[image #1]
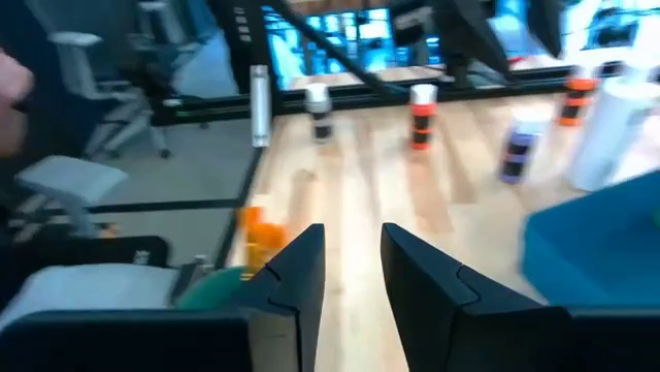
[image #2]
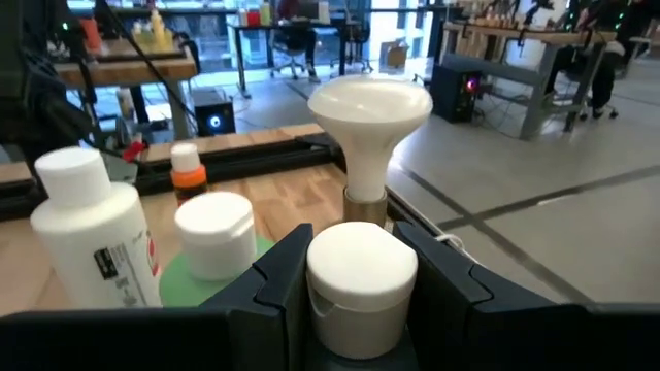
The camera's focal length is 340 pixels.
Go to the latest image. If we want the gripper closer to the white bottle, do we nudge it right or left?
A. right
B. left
B.
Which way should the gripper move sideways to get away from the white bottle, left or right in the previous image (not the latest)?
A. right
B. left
B.
